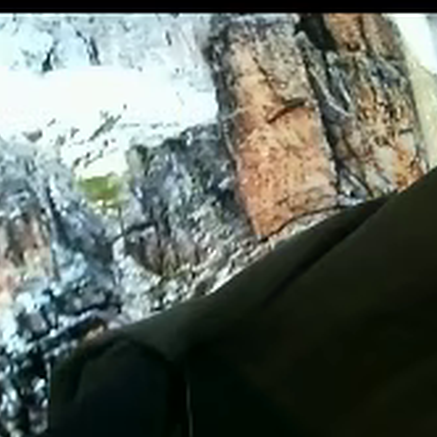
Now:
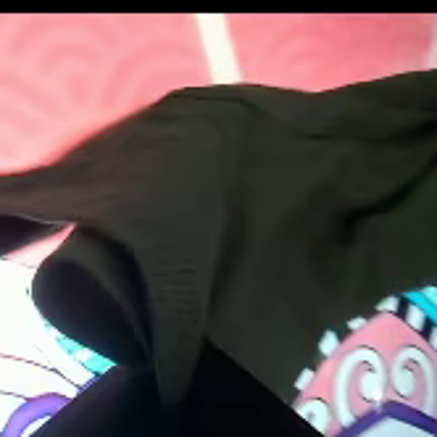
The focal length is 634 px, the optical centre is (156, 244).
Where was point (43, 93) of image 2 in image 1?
[279, 181]
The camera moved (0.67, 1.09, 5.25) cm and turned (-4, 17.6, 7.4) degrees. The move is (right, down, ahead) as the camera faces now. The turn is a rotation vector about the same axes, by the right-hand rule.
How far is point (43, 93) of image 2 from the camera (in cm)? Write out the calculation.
Same point in image 1: (279, 181)
Lens distortion: small
With the camera's turn undone = (279, 181) rotated by (4, -17.6, -7.4) degrees = (71, 134)
Parallax in y = 134 - 93 = 41 px
Pixels from centre = 134 - 244 = -110 px
Depth = (focal length * move down - pixels from centre * move ahead) / parallax = (634 * 1.09 - (-110) * 5.25) / 41 = (691.06 - (-577.5)) / 41 = 1268.56 / 41 = 30.9 cm
